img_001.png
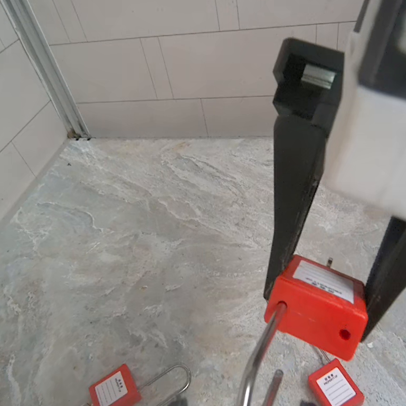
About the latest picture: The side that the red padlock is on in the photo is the right.
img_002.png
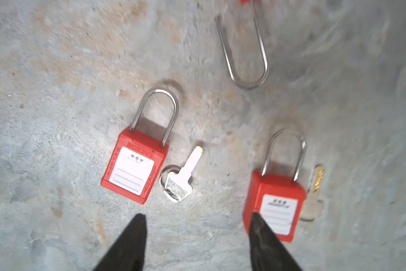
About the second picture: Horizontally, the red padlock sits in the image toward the left.
